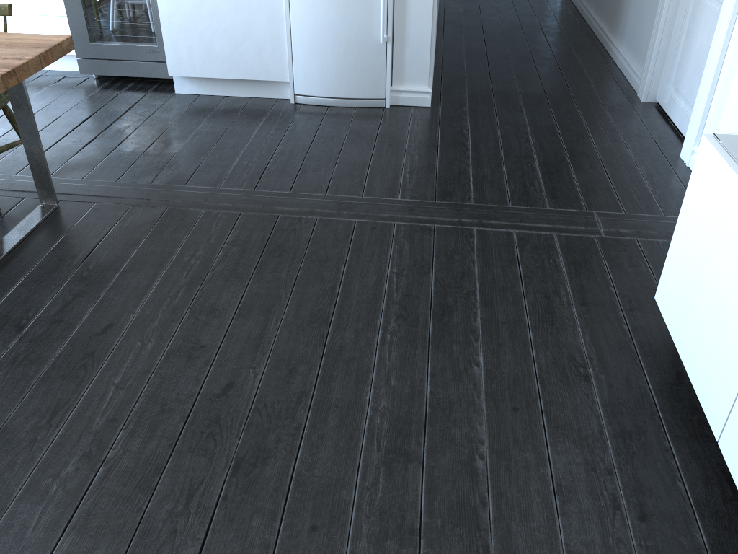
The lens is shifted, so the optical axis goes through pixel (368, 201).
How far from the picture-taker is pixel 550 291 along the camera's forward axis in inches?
94.0

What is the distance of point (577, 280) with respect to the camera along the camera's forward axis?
245 cm

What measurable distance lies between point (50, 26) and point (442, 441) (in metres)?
3.91

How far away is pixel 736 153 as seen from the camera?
5625 millimetres

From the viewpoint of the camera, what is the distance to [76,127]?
368 centimetres

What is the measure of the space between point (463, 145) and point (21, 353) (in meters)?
2.33

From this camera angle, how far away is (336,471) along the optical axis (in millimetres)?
1710

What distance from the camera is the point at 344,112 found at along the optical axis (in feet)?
12.8

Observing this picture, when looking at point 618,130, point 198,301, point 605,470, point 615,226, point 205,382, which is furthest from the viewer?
point 618,130

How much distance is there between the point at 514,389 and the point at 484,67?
3.14 m

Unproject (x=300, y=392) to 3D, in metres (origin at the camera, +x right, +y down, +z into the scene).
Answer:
(-0.21, 0.59, 1.95)

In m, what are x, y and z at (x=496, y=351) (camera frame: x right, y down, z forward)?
(0.42, 0.50, 2.11)

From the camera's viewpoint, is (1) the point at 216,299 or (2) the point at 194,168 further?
(2) the point at 194,168

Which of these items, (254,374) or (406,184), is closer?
(254,374)

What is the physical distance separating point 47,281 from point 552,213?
2.12 m

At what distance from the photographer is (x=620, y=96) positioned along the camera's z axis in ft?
13.7

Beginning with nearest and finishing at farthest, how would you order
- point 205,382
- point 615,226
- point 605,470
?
point 605,470 → point 205,382 → point 615,226

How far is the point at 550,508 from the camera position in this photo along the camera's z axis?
162cm

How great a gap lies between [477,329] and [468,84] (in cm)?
248

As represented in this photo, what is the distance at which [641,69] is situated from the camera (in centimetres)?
423

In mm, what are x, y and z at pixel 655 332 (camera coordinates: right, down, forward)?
(993, 453, 2199)

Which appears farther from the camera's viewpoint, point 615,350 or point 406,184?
point 406,184

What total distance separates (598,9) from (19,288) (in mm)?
4930
